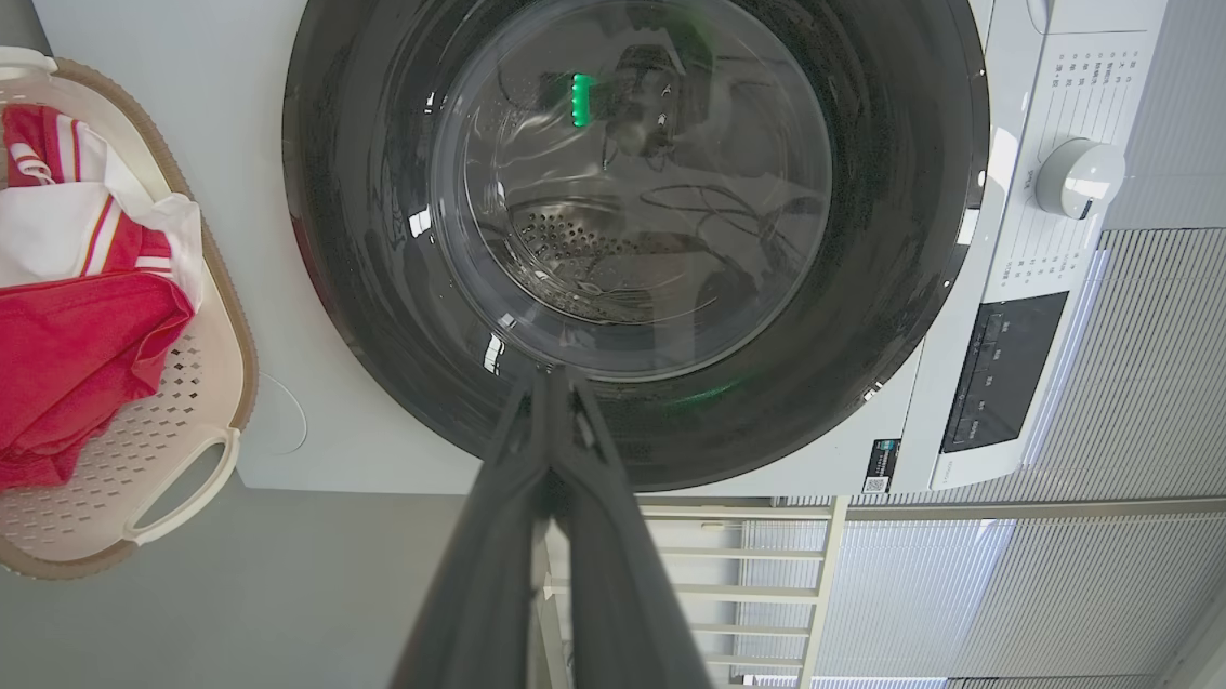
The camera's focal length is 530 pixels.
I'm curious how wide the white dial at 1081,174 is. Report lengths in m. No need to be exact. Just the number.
0.04
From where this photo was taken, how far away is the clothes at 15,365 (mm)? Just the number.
298
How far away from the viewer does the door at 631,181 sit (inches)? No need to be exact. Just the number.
15
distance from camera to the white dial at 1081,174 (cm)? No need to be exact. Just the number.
31
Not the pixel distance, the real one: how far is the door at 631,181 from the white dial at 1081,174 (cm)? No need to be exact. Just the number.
28
